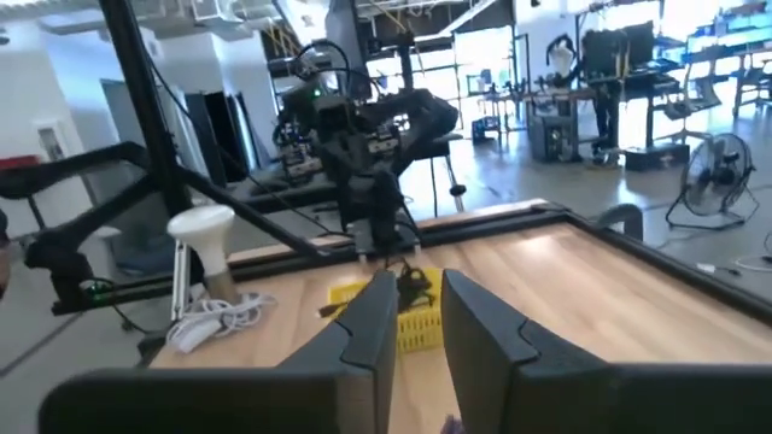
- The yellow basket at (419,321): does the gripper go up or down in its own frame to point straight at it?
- down
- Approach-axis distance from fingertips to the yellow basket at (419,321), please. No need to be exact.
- 282 mm
